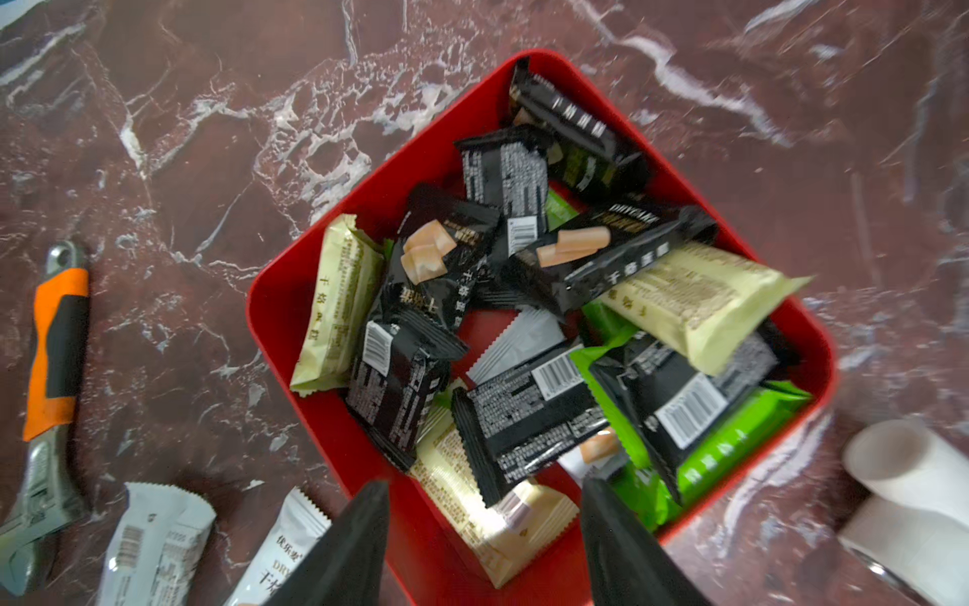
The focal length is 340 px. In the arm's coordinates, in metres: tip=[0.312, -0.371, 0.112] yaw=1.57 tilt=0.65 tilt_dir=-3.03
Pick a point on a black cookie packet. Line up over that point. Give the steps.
Black cookie packet: at (651, 228)
Spot straight below the gripper: (495, 440)
Offset right in the image ≈ 0.066 m
Offset up in the image ≈ 0.084 m
Image right, in the arm's axes = (cos(yaw), sin(yaw)) = (cos(1.57), sin(1.57)) = (0.001, 1.000)
Image up, in the arm's axes = (-sin(yaw), cos(yaw)) = (-1.000, 0.001)
Move = offset right × image right + offset up × image up = 0.066 × (0.001, 1.000) + 0.084 × (-1.000, 0.001) = (-0.084, 0.066) m
Goal = tip + move = (0.312, -0.371) + (-0.084, 0.066) = (0.228, -0.305) m
Distance to move = √((-0.084)² + 0.066²) = 0.107 m
Lined up before moving (within 0.02 m)? 0.107 ≥ 0.02, so no
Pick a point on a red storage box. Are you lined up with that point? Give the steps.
Red storage box: at (432, 571)
Spot straight below the gripper: (495, 440)
Offset right in the image ≈ -0.029 m
Offset up in the image ≈ -0.052 m
Image right, in the arm's axes = (cos(yaw), sin(yaw)) = (cos(1.57), sin(1.57)) = (0.001, 1.000)
Image up, in the arm's axes = (-sin(yaw), cos(yaw)) = (-1.000, 0.001)
Move = offset right × image right + offset up × image up = -0.029 × (0.001, 1.000) + (-0.052) × (-1.000, 0.001) = (0.052, -0.029) m
Goal = tip + move = (0.312, -0.371) + (0.052, -0.029) = (0.364, -0.400) m
Distance to move = √(0.052² + (-0.029)²) = 0.060 m
Lined up (within 0.02 m)? 0.060 ≥ 0.02, so no
